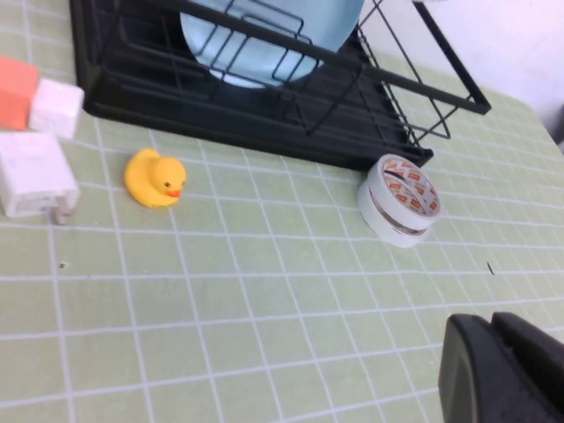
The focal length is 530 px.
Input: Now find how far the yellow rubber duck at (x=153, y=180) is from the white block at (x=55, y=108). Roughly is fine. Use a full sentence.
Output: The straight-line distance between the white block at (x=55, y=108) and the yellow rubber duck at (x=153, y=180) is 9 centimetres.
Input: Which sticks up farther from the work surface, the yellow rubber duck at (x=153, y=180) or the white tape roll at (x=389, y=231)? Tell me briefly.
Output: The one that's taller is the yellow rubber duck.
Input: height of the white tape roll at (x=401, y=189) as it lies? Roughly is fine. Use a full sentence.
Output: In this pose, the height of the white tape roll at (x=401, y=189) is 4 centimetres.
